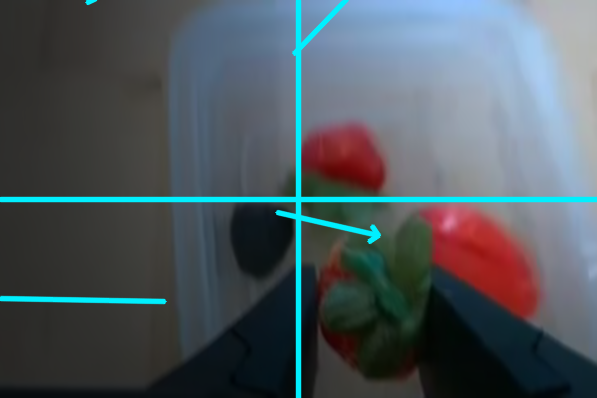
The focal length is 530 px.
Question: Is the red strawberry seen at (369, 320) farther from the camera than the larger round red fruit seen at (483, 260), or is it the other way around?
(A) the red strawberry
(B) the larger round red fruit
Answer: (B) the larger round red fruit

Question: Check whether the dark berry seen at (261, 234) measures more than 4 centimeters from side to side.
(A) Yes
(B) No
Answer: (B) No

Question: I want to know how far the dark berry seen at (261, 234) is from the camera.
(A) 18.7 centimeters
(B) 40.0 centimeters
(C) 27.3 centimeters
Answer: (A) 18.7 centimeters

